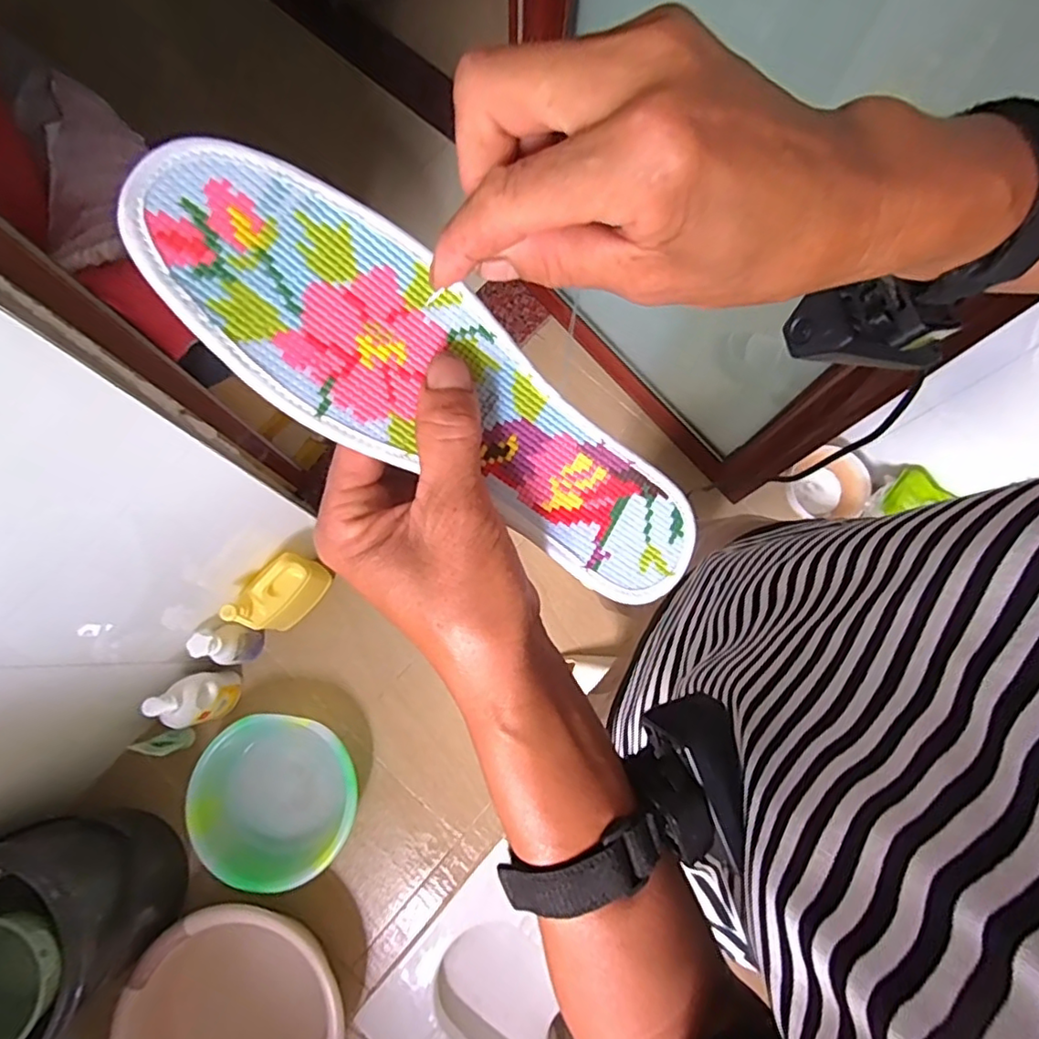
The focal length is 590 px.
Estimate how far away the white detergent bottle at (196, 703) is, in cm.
106.8
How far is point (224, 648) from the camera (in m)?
1.06
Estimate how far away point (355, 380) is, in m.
0.21
